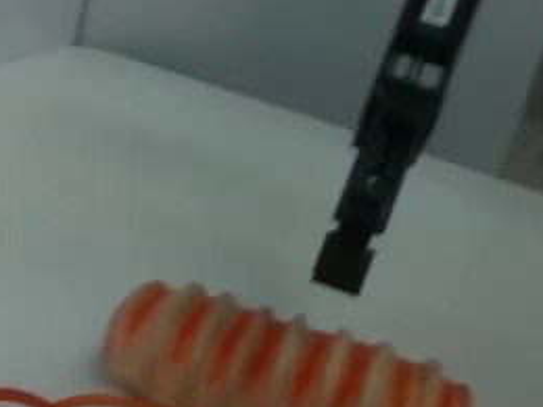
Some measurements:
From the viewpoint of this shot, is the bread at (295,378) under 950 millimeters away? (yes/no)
Yes.

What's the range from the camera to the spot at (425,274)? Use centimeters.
64.1 centimeters.

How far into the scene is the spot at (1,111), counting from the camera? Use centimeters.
72.5 centimeters.

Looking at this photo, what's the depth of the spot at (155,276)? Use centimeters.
56.5 centimeters.

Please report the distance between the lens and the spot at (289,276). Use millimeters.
600 millimeters.

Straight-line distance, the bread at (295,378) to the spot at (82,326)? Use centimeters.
10.5 centimeters.

